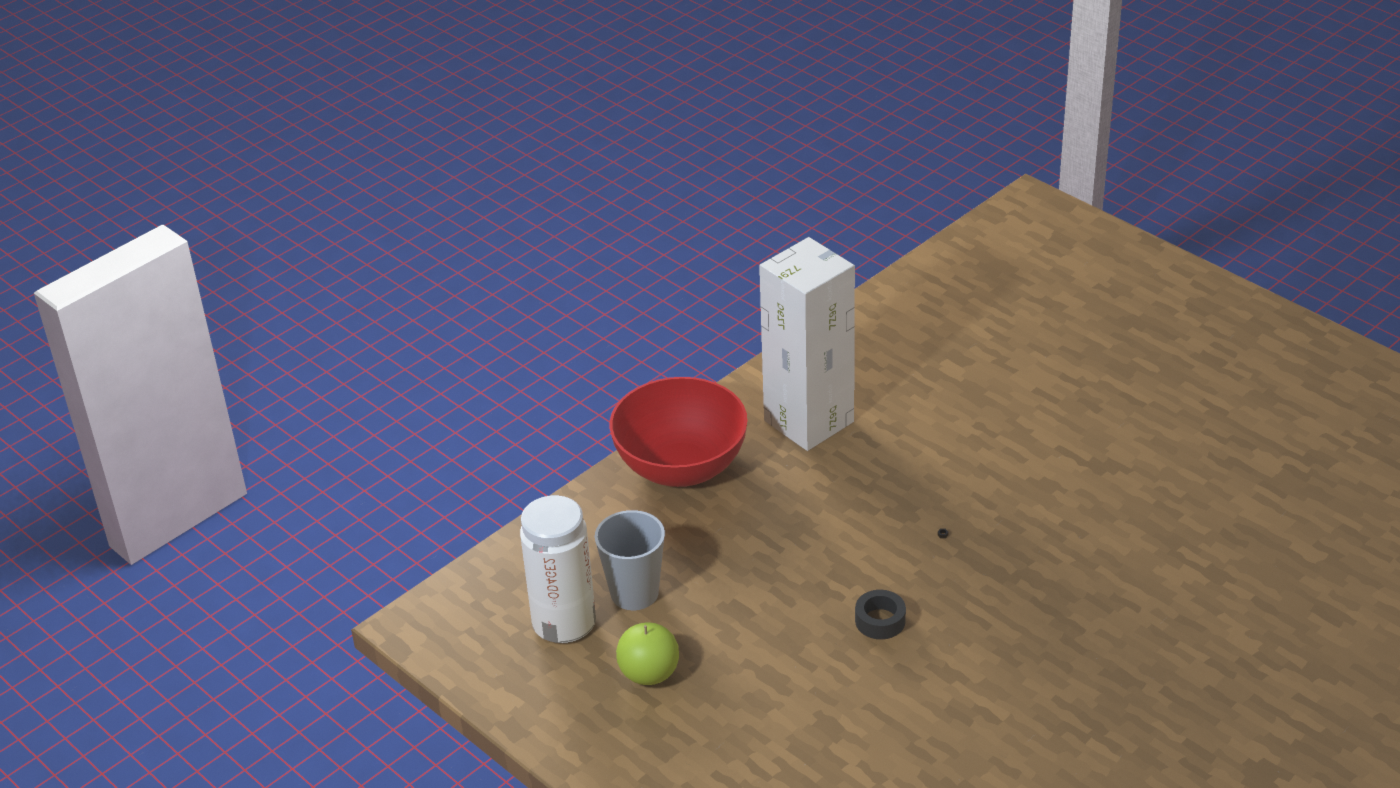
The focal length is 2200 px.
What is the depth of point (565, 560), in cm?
206.8
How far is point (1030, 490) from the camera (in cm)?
228.2
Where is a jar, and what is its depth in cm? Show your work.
Position in the image: (557, 569)
Opposite edges: (525, 572), (590, 565)
Apparent size = √((590 − 525)² + (572 − 565)²) = 65 px
Physical size ≈ 6.1 cm
Distance = focal length × physical size / apparent size = 2200 × 6.1 / 65 = 206.5 cm
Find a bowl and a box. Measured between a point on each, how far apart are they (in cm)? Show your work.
Bowl: at (678, 430), depth ≈ 236.4 cm
Box: at (808, 342), depth ≈ 224.9 cm
Offset in the image plane ≈ 16.2 cm
Depth offset = 236.4 − 224.9 = 11.5 cm
Straight-line distance = √(offset in the image plane² + depth offset²) = √(16.2² + 11.5²) = 19.9 cm
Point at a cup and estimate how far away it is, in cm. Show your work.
Position in the image: (631, 557)
Opposite edges: (630, 510), (630, 609)
Apparent size = 609 − 510 = 99 px
Physical size ≈ 9.7 cm
Distance = focal length × physical size / apparent size = 2200 × 9.7 / 99 = 215.6 cm
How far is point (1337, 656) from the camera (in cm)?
208.9
